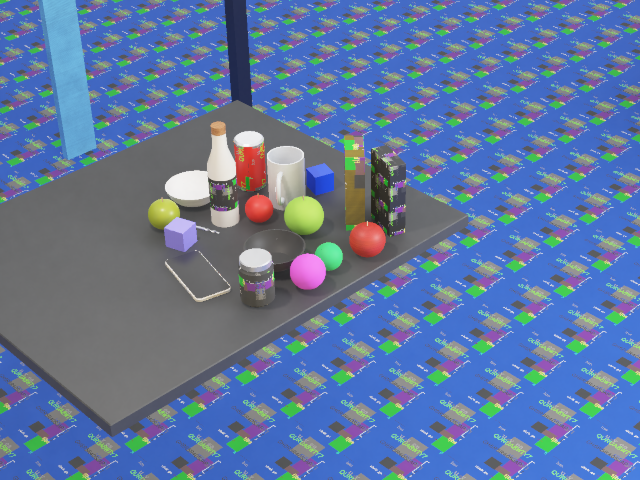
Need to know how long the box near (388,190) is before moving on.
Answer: 0.19 meters
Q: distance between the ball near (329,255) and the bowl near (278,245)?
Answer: 0.14 meters
